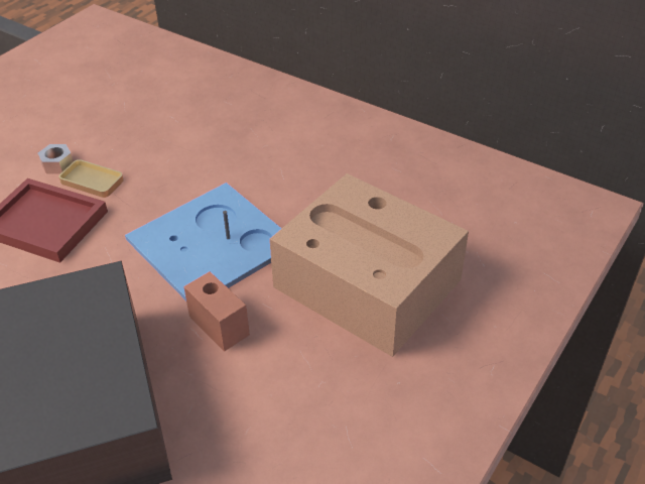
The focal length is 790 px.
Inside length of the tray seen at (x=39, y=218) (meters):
0.10 m
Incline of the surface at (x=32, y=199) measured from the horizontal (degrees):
0 degrees
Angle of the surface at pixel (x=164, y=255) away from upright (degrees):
90 degrees
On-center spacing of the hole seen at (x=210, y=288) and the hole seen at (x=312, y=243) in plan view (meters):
0.12 m
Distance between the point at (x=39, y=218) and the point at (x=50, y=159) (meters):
0.10 m
